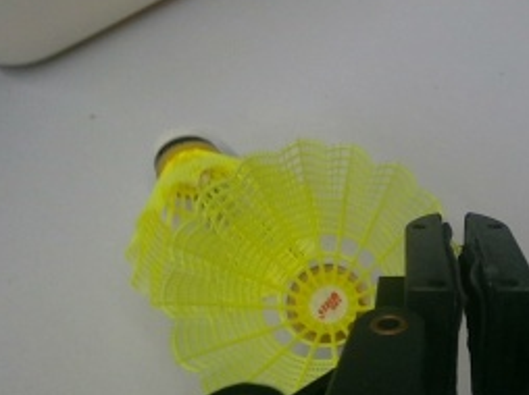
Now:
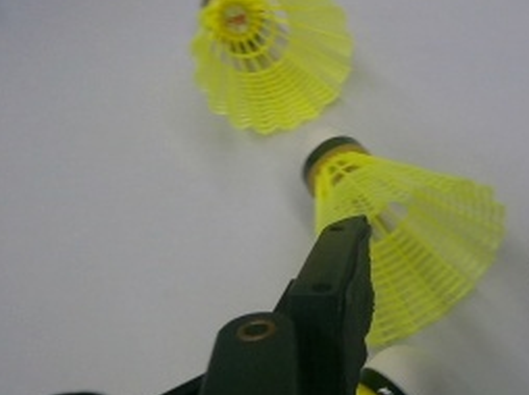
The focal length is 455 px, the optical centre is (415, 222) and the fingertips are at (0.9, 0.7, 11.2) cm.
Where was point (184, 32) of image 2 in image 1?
[138, 184]
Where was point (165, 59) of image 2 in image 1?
[117, 220]
